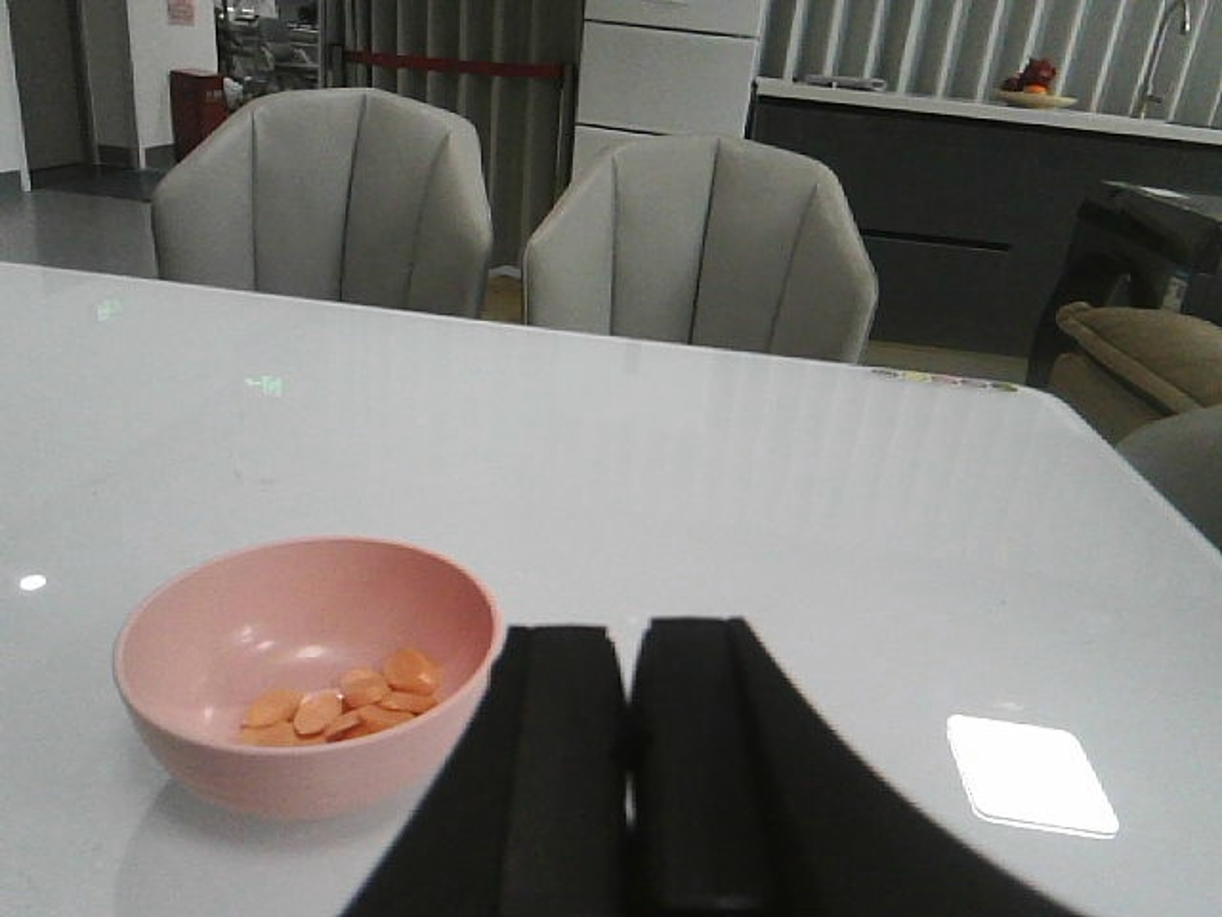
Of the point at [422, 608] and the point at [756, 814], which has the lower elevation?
The point at [422, 608]
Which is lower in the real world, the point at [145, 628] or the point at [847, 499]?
The point at [847, 499]
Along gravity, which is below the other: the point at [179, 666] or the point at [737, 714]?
The point at [179, 666]
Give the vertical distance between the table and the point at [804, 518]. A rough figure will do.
Around 0cm
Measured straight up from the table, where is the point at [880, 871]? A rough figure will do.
Around 21cm
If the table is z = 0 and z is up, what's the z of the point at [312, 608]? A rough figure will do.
Around 3cm
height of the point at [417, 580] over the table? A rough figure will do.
Around 4cm
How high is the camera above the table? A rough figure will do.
Around 27cm
